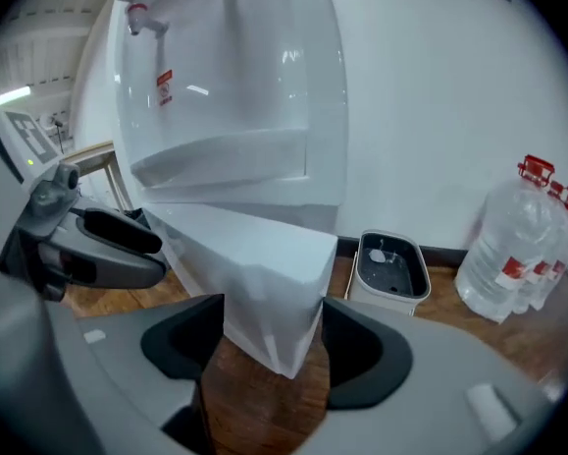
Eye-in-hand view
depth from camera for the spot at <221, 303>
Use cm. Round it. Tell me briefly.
The spot at <221, 303> has a depth from the camera of 8 cm.
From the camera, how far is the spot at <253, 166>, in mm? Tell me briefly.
The z-distance from the camera to the spot at <253, 166> is 99 mm.
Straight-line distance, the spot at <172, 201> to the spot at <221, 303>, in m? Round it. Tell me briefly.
A string stretched from the spot at <172, 201> to the spot at <221, 303> would measure 0.14 m.
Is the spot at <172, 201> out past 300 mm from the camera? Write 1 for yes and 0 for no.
0
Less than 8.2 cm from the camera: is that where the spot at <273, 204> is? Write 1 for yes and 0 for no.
0
